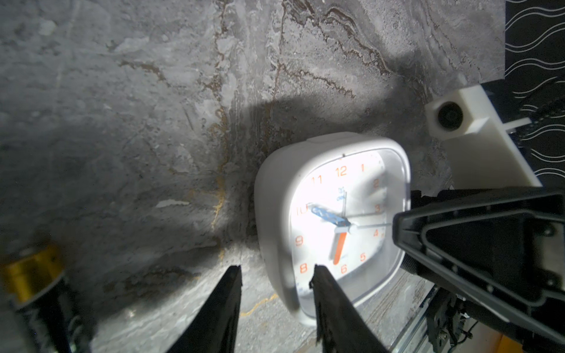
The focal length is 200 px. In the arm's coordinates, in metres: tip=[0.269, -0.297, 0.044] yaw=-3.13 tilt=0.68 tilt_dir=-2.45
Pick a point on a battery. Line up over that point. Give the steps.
Battery: at (48, 318)
Going straight down, the gripper lands at: (249, 250)
Offset right in the picture ≈ -0.083 m
Offset up in the picture ≈ 0.001 m
Picture right, in the arm's axes = (cos(yaw), sin(yaw)) = (cos(-3.13), sin(-3.13)) = (-1.000, -0.012)
Picture up, in the arm's axes = (-sin(yaw), cos(yaw)) = (0.012, -1.000)
Move = offset right × picture right + offset up × picture up = -0.083 × (-1.000, -0.012) + 0.001 × (0.012, -1.000) = (0.083, 0.000) m
Target = tip + move = (0.269, -0.297) + (0.083, 0.000) = (0.352, -0.297) m
Distance to move = √(0.083² + 0.000²) = 0.083 m
Already lined up (within 0.02 m)? 0.083 ≥ 0.02, so no
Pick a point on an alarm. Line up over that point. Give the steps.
Alarm: at (332, 183)
Going straight down, the gripper lands at: (249, 250)
Offset right in the picture ≈ 0.056 m
Offset up in the picture ≈ 0.037 m
Picture right, in the arm's axes = (cos(yaw), sin(yaw)) = (cos(-3.13), sin(-3.13)) = (-1.000, -0.012)
Picture up, in the arm's axes = (-sin(yaw), cos(yaw)) = (0.012, -1.000)
Move = offset right × picture right + offset up × picture up = 0.056 × (-1.000, -0.012) + 0.037 × (0.012, -1.000) = (-0.056, -0.038) m
Target = tip + move = (0.269, -0.297) + (-0.056, -0.038) = (0.213, -0.335) m
Distance to move = √((-0.056)² + (-0.038)²) = 0.068 m
Already lined up (within 0.02 m)? 0.068 ≥ 0.02, so no
